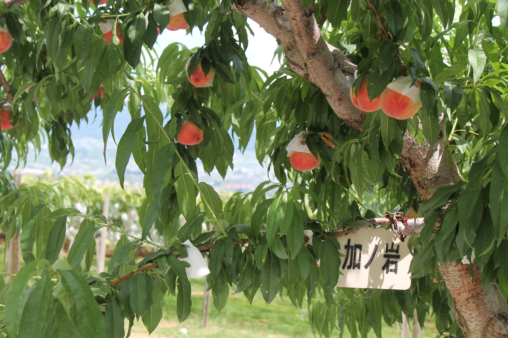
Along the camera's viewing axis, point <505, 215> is 0.99 meters out.
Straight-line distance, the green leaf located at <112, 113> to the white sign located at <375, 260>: 0.66 meters.
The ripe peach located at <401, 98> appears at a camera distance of 1.08 meters.
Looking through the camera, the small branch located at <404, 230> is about 1.31 meters away.
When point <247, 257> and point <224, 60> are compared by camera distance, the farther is point <224, 60>.
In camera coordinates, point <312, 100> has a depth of 1.36 meters.
